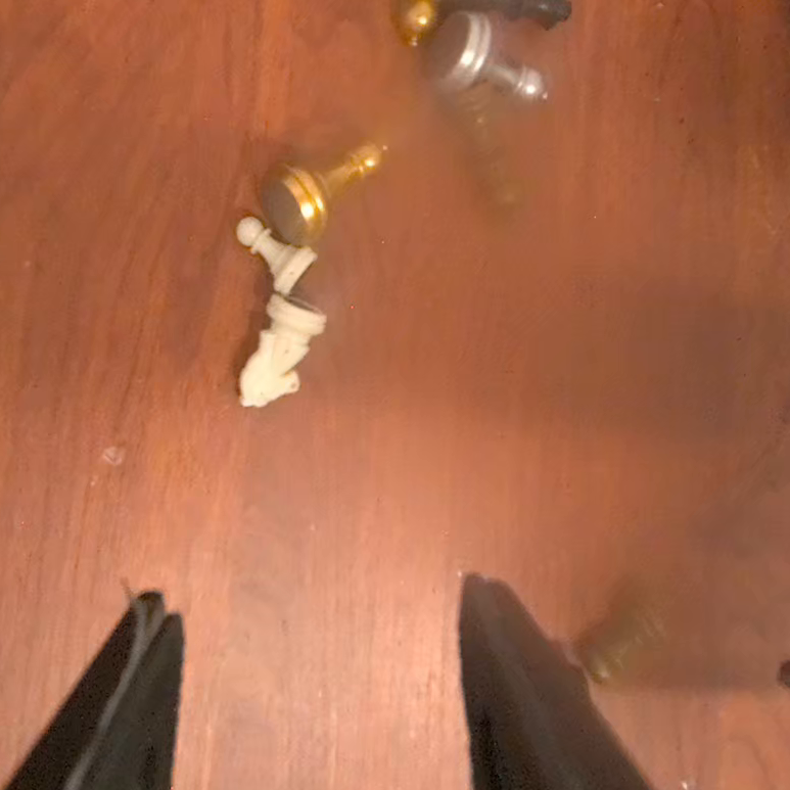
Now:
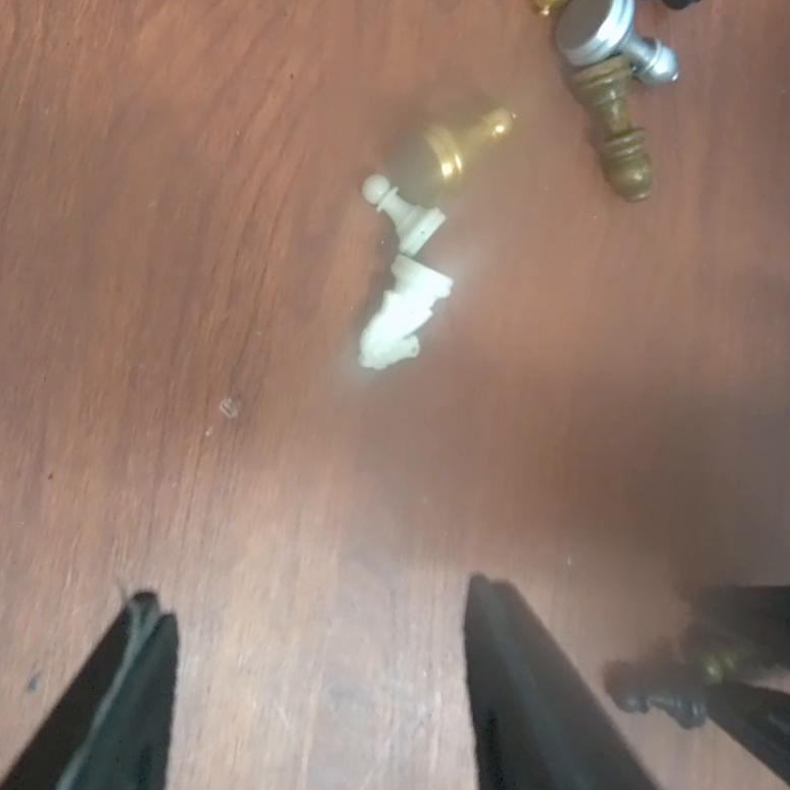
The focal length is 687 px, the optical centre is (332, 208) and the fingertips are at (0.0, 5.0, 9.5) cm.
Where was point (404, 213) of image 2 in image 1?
[276, 253]
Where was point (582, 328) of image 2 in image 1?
[464, 348]
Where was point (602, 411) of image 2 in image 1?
[487, 426]
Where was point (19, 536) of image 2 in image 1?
out of view
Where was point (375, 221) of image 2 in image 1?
[250, 262]
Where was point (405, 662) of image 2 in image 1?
[300, 685]
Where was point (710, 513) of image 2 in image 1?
[599, 515]
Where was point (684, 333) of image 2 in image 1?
[567, 343]
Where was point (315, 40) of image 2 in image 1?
[184, 88]
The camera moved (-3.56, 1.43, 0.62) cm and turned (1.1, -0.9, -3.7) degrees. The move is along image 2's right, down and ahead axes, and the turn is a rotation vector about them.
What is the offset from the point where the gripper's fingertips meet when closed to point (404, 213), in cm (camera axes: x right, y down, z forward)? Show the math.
In image 1: (276, 253)
Lens distortion: small
With the camera's turn undone = (276, 253) rotated by (-1.1, 0.9, 3.7) degrees = (284, 263)
Parallax in x = 284 - 404 = -120 px
Pixels from centre = 284 - 332 = -48 px
Depth = (focal length * move right - pixels from centre * move ahead) / parallax = (687 * (-3.56) - (-48) * 0.62) / (-120) = (-2445.72 - (-29.76)) / (-120) = -2415.96 / (-120) = 20.1 cm
Right of the camera = (x - centre x) * depth / focal length = (404 - 332) * 20.1 / 687 = 2.1 cm
Down from the camera = (y - centre y) * depth / focal length = (213 - 208) * 20.1 / 687 = 0.1 cm
From the fingertips = (right, down, depth) - fingertips = (2.1, 0.1, 20.1) - (0.0, 5.0, 9.5) = (2.1, -4.9, 10.6) cm
If I closed now, would that point be between the fingertips? no
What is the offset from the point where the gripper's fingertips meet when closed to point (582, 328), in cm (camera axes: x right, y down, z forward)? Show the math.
In image 1: (464, 348)
Lens distortion: small
With the camera's turn undone = (464, 348) rotated by (-1.1, 0.9, 3.7) degrees = (466, 371)
Parallax in x = 466 - 582 = -116 px
Pixels from centre = 466 - 332 = 134 px
Depth = (focal length * move right - pixels from centre * move ahead) / parallax = (687 * (-3.56) - 134 * 0.62) / (-116) = (-2445.72 - 83.08) / (-116) = -2528.8 / (-116) = 21.8 cm
Right of the camera: about 7.9 cm
Down from the camera: about 3.6 cm
From the fingertips = (right, down, depth) - fingertips = (7.9, 3.6, 21.8) - (0.0, 5.0, 9.5) = (7.9, -1.4, 12.3) cm
If I closed now, would that point be between the fingertips? no
